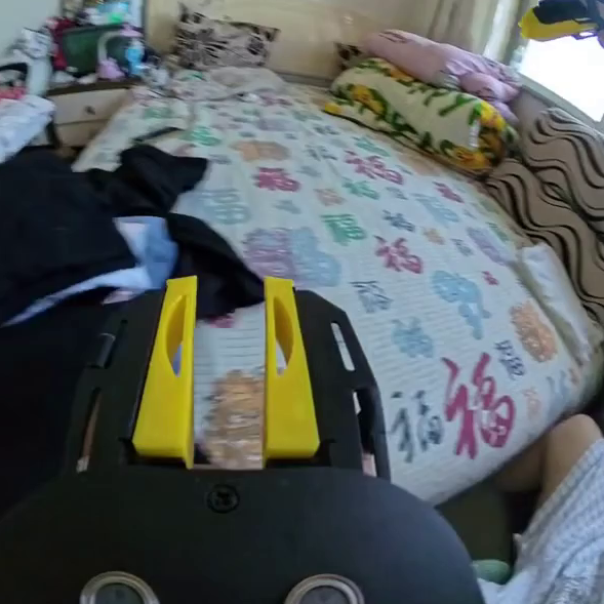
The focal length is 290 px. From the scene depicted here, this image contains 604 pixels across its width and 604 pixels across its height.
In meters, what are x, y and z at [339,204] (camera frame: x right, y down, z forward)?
(0.102, -0.240, 0.703)

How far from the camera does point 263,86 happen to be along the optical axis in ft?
4.080

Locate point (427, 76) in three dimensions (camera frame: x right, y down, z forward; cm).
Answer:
(68.0, -103.7, 108.4)

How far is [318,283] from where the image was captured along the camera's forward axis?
517mm

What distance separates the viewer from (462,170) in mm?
1220

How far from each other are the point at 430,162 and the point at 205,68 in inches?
52.10

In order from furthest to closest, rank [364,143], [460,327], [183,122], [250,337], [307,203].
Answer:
[364,143]
[183,122]
[307,203]
[460,327]
[250,337]

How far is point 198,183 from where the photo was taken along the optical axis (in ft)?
2.005

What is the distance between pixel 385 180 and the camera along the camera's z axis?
864mm

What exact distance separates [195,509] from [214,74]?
179.2 cm

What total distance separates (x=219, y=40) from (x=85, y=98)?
86.2 cm

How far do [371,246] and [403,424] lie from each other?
1.207 feet

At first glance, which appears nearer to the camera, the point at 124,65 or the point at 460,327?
the point at 460,327

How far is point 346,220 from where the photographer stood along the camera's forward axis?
661 millimetres

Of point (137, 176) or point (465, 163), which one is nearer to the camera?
point (137, 176)

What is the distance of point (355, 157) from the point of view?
0.932 meters

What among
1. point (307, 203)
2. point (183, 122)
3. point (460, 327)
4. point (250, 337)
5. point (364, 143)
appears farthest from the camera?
point (364, 143)

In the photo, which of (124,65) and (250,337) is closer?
(250,337)

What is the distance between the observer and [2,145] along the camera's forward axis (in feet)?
1.669

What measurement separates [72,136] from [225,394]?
179.1cm

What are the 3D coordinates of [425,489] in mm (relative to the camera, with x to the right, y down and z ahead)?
(192, 270, 363)

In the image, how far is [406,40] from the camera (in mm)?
1111

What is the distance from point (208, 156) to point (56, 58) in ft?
5.154
